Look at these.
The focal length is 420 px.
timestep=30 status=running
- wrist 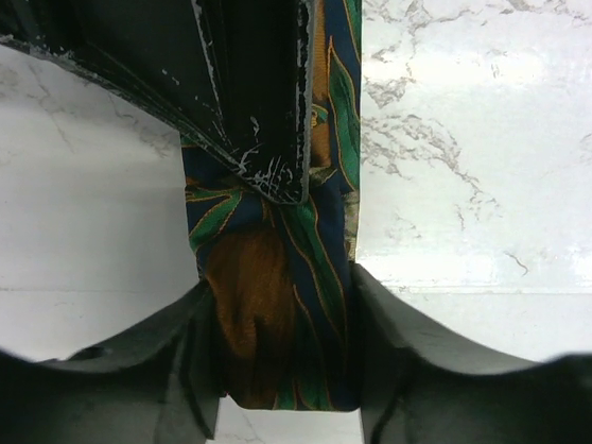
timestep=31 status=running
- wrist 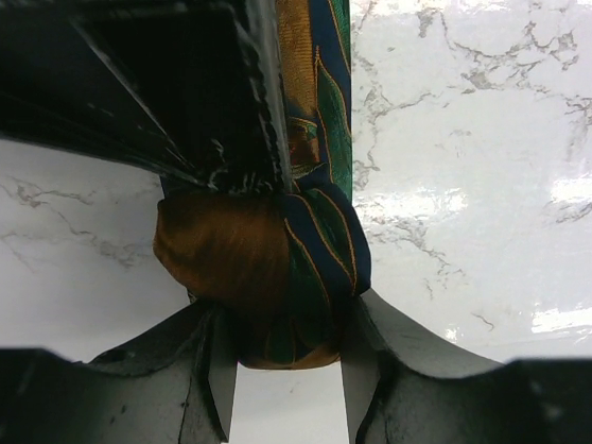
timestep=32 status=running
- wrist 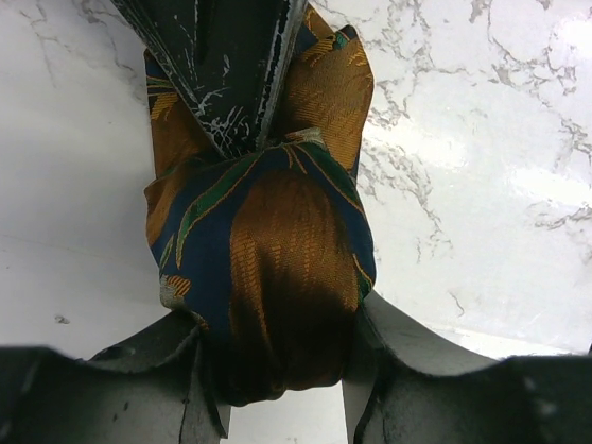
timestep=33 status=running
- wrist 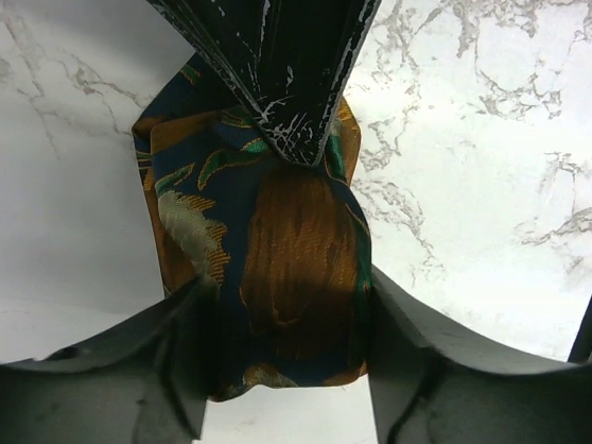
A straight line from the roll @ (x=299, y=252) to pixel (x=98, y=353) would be 0.056 metres long.
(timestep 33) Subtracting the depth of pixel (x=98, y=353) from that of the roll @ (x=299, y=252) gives 0.039 metres.
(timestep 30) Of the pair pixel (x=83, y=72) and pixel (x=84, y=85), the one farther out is pixel (x=84, y=85).
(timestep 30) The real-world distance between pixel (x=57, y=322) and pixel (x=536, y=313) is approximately 0.200 metres.
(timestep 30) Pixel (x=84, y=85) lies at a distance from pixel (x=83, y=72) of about 0.060 metres.
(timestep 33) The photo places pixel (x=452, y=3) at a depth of 0.166 metres.
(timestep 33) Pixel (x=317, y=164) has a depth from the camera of 0.124 metres.
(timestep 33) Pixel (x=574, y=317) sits 0.217 metres from the camera.
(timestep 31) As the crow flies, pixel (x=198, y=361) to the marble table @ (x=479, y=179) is 0.126 metres.
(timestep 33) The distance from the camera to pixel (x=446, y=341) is 0.082 metres.
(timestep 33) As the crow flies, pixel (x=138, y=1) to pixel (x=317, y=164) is 0.087 metres.
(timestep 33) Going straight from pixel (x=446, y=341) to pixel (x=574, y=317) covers 0.181 metres.
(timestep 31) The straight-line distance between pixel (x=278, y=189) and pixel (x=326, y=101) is 0.043 metres.
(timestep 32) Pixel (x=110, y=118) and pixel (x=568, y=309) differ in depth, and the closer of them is pixel (x=110, y=118).
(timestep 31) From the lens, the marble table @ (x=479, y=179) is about 0.158 metres away.
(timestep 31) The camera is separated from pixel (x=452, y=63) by 0.143 metres.
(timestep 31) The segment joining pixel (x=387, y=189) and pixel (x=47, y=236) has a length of 0.125 metres.
